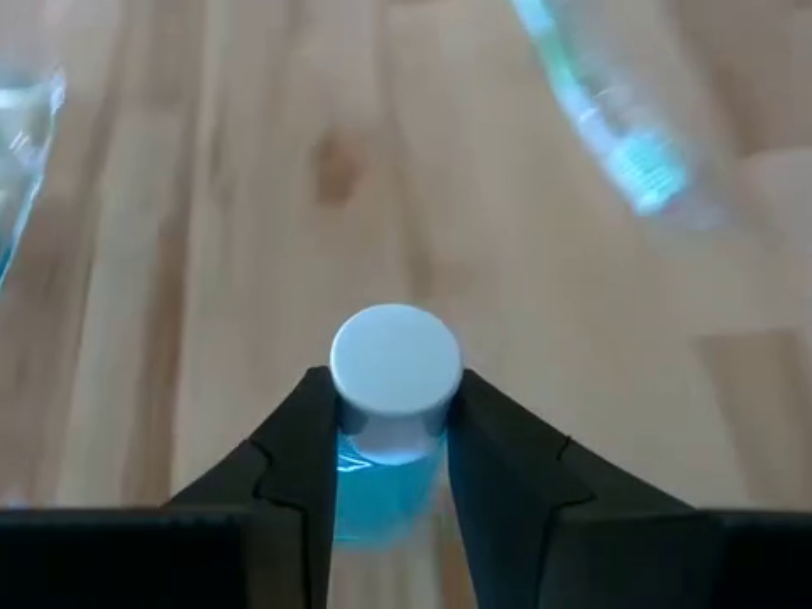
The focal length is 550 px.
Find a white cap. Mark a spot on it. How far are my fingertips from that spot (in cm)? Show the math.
Where the fingertips would meet: at (387, 405), depth ≈ 11.0 cm
White cap: at (395, 354), depth ≈ 9.6 cm
Forward = object depth - fingertip depth = 9.6 - 11.0 = -1.4 cm
Right of the fingertips ≈ 0.0 cm
Down from the fingertips ≈ -1.1 cm
Total distance = √(forward² + right² + down²) = √((-1.4)² + 0.0² + (-1.1)²) = 1.8 cm
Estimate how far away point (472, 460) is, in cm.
8.3
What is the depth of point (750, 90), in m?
0.237
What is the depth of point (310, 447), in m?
0.074
